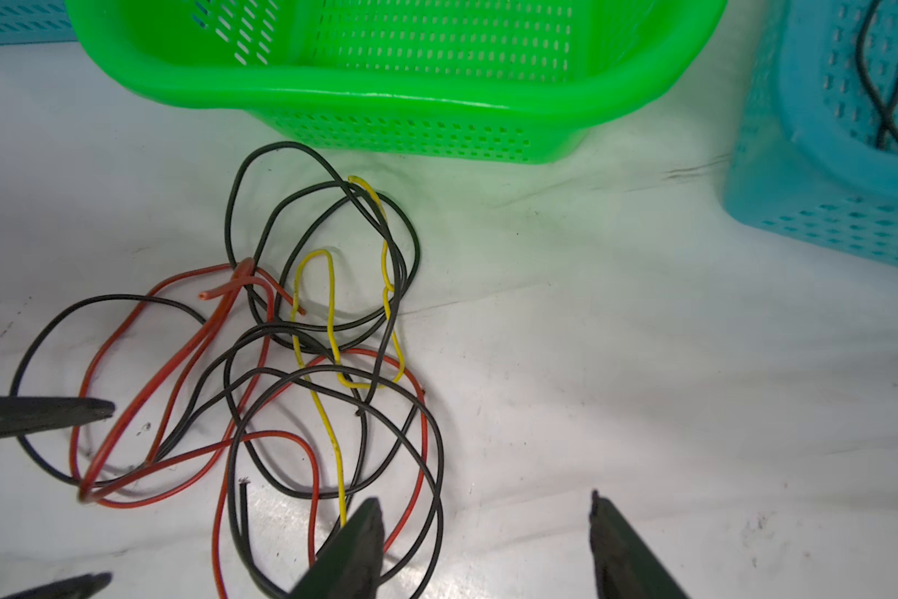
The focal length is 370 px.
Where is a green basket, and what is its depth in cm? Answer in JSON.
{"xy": [583, 62], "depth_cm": 22.5}
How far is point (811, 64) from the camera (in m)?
0.115
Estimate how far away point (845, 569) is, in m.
0.186
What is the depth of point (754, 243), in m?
0.211
